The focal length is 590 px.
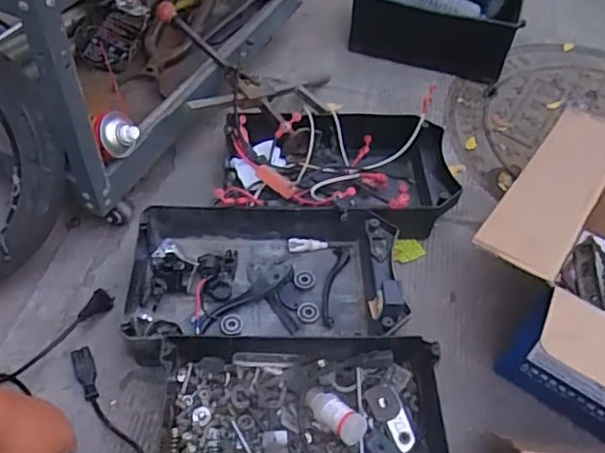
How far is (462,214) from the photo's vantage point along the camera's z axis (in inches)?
38.32

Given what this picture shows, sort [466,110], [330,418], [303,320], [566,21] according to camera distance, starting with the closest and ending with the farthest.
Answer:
[330,418] → [303,320] → [466,110] → [566,21]

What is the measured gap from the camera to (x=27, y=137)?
0.746 meters

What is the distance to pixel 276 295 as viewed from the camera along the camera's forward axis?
2.750 ft

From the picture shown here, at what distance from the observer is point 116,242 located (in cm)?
89.0

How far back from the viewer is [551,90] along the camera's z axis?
4.072ft

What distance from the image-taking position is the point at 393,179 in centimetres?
101.7

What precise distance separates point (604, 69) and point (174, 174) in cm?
97.5

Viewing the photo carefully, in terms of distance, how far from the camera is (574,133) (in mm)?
794

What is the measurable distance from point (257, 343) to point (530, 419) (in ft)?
1.221

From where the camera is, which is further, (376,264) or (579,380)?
(376,264)

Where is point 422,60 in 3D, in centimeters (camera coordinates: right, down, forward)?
(25.5, -35.3, 125.7)

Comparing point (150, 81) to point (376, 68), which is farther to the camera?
point (376, 68)

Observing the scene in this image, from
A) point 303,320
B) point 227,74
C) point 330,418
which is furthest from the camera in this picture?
point 227,74

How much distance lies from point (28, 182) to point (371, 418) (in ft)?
1.714

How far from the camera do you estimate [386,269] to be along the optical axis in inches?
32.29

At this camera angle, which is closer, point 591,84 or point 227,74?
point 227,74

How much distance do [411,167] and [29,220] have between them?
0.613m

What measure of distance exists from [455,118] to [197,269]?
609 mm

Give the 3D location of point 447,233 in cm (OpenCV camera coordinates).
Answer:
(23.2, 1.1, 94.8)

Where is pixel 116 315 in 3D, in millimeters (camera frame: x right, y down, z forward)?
(-258, 124, 821)

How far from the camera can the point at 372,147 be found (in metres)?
1.037

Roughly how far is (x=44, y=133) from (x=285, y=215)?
1.117 feet
